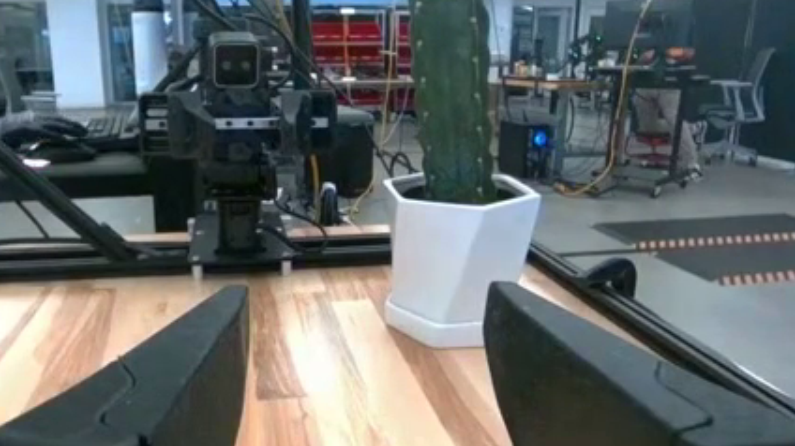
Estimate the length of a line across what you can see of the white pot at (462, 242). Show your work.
Actual size ≈ 12.9 cm
Opposite edges: (392, 261), (524, 261)
Size in the image = 524 - 392 = 132 px
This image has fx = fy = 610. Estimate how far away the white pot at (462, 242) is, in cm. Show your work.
Depth = focal length · actual size / size in the image = 610 · 12.9 / 132 = 59.6 cm
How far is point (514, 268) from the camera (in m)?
0.606
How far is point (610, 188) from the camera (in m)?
4.481
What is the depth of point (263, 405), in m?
0.509
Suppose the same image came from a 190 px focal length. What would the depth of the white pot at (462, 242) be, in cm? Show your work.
Depth = focal length · actual size / size in the image = 190 · 12.9 / 132 = 18.6 cm
